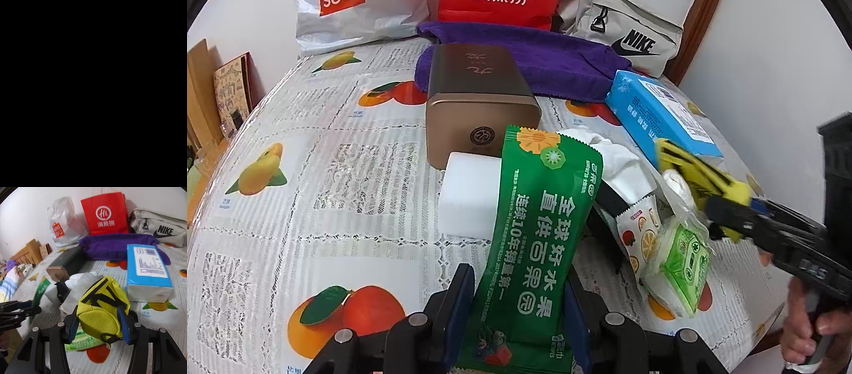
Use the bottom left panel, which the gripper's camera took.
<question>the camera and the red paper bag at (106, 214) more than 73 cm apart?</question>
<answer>No</answer>
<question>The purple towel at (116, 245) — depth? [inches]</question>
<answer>About 14.3 in</answer>
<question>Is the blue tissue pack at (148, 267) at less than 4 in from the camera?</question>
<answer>No</answer>
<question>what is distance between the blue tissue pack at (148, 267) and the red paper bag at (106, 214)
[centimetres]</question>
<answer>About 39.5 cm</answer>
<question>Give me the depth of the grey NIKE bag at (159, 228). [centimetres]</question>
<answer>About 28.5 cm</answer>
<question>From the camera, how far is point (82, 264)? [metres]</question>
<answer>About 0.304 m</answer>
